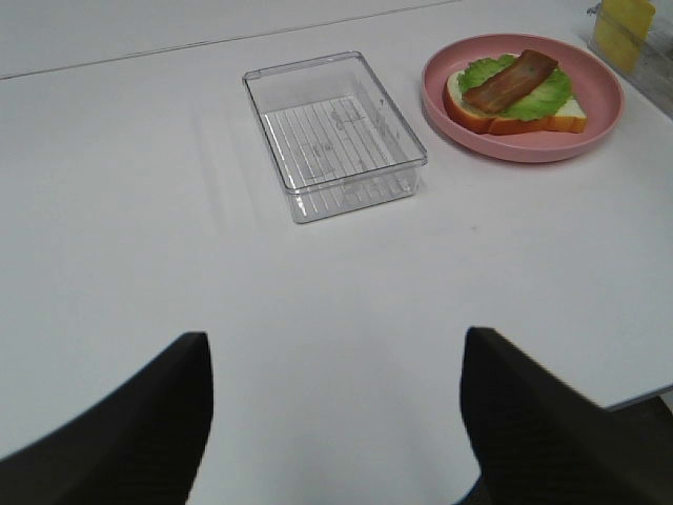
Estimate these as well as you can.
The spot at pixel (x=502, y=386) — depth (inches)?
about 3.8 in

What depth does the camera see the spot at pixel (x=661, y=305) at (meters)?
about 0.414 m

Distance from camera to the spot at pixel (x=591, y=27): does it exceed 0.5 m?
yes

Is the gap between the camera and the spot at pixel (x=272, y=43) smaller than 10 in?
no

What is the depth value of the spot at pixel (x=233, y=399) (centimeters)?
about 36.9 cm

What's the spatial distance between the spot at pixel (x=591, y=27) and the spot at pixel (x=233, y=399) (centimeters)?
about 65.2 cm

